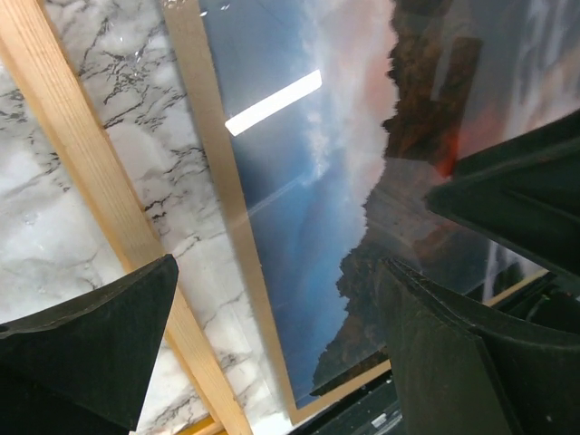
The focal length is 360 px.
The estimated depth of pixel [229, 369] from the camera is 0.237 metres.
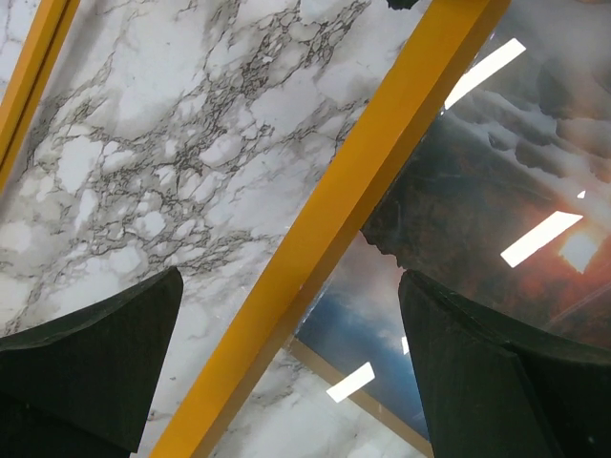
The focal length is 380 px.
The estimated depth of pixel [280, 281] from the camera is 0.171 metres.
